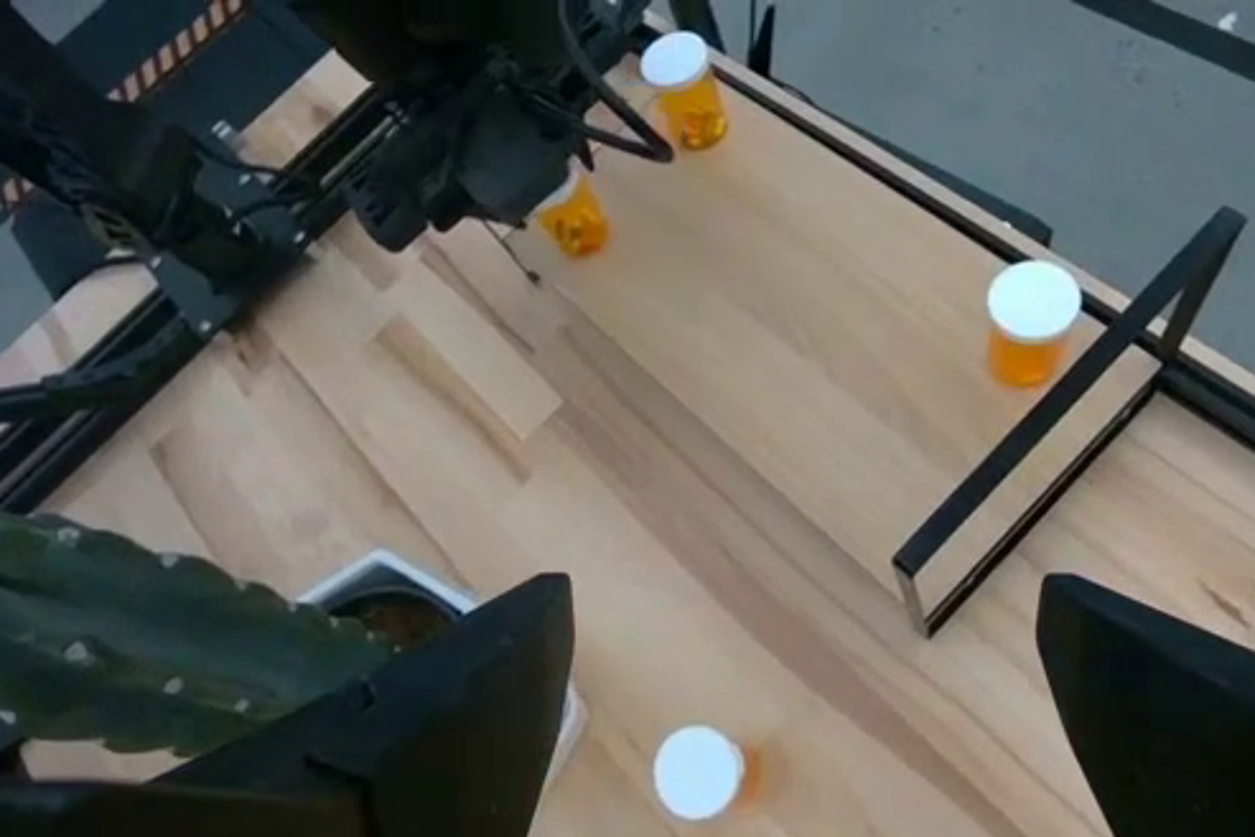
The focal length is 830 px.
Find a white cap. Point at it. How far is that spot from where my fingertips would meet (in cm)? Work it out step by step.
Where the fingertips would meet: pixel (814, 604), depth ≈ 10.9 cm
White cap: pixel (701, 759), depth ≈ 42.3 cm
Ahead = object depth − fingertip depth = 42.3 − 10.9 = 31.4 cm
Right of the fingertips ≈ -2.7 cm
Down from the fingertips ≈ 13.3 cm
Straight-line distance = √(ahead² + right² + down²) = √(31.4² + (-2.7)² + 13.3²) = 34.2 cm
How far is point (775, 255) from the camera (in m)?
0.54
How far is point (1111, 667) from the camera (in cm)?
8.9
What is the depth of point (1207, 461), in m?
0.47
